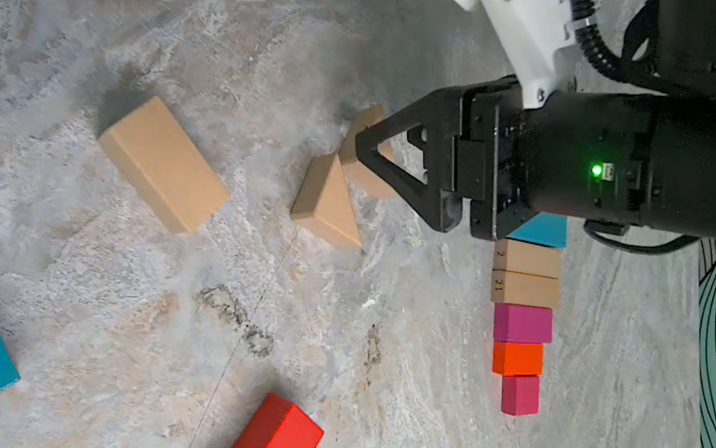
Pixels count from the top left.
Does the pink cube at pixel (519, 394) lie farther from the camera than the point at (209, 353)? Answer yes or no. Yes.
Quick one: depth of the point at (712, 187)? 8.3 inches.
From the camera, how far is the point at (295, 159)? 13.1 inches.
If I'm looking through this camera, how far away is the point at (499, 428)? 17.0 inches.
Check whether the distance from the camera to the point at (692, 164) exceeds 5 inches. Answer yes or no. Yes.
Can you see whether the point at (539, 35) or the point at (391, 179) is farther from the camera? The point at (391, 179).
Give an estimate of the distance between the pink cube at pixel (519, 394) and the point at (295, 159). 10.1 inches.
